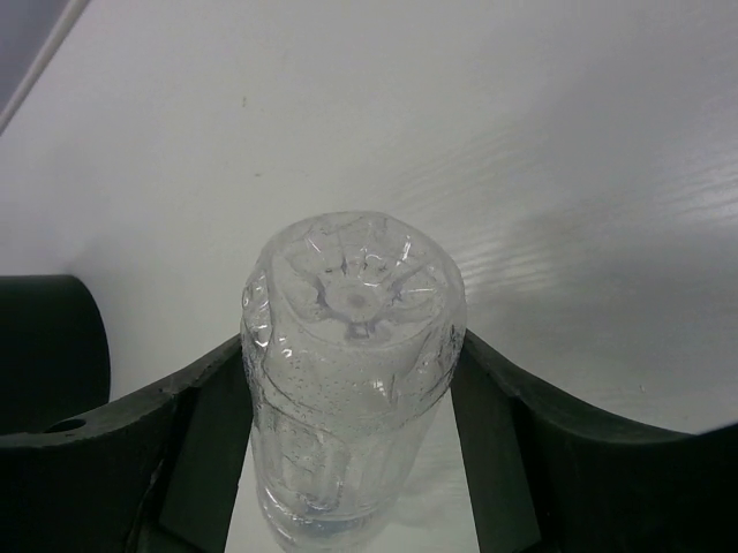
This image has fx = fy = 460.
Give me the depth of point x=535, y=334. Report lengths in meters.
0.195 metres
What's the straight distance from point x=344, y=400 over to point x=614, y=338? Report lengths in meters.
0.115 metres
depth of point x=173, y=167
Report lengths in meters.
0.364 metres
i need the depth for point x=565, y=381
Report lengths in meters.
0.188 metres
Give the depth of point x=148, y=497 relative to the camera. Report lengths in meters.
0.075 metres
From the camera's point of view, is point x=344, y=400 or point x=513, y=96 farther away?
point x=513, y=96
